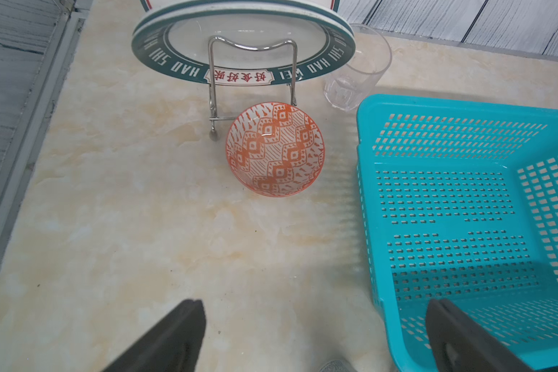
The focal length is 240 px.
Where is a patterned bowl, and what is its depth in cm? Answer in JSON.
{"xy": [275, 141], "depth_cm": 33.1}
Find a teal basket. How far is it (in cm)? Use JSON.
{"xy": [502, 225], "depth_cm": 37.2}
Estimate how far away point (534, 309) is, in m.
0.304
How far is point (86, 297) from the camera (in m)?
0.245
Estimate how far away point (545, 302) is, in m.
0.322
